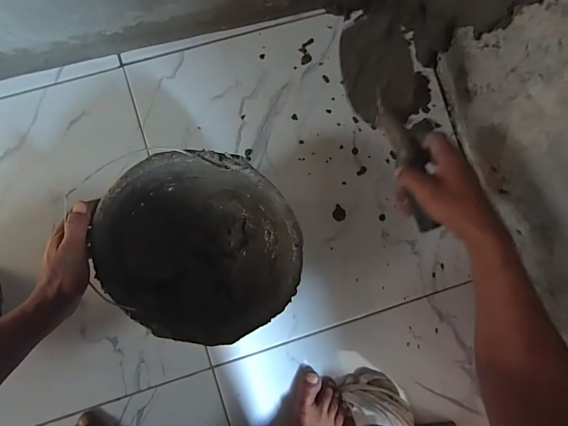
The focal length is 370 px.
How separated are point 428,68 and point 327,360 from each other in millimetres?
516

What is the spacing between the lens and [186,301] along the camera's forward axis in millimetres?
459

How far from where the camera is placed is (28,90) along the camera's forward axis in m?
0.553

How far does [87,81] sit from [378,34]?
0.447m

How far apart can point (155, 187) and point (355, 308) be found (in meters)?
0.371

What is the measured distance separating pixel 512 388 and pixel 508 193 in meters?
0.288

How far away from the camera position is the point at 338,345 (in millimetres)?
617

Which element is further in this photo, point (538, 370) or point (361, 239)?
point (361, 239)

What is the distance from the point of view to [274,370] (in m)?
0.593

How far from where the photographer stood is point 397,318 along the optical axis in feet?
2.088

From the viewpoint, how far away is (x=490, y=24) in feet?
1.613

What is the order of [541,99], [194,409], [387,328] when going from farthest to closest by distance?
[387,328], [194,409], [541,99]

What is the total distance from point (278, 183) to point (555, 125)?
1.164 ft

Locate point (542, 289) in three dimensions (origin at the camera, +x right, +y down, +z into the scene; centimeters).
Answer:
(35.7, 10.6, 55.1)

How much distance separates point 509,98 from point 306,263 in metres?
0.356

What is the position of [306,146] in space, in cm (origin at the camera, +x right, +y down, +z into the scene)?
(3.5, -11.1, 62.1)

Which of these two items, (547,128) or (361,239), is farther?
(361,239)

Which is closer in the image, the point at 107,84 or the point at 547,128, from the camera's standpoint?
the point at 547,128

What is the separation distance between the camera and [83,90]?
574mm

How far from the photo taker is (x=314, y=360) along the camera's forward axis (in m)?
0.606

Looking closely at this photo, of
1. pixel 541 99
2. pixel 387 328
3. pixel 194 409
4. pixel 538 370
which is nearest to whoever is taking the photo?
pixel 538 370

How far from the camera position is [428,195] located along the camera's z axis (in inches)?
16.34

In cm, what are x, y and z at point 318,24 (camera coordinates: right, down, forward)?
(5.7, -31.9, 63.6)
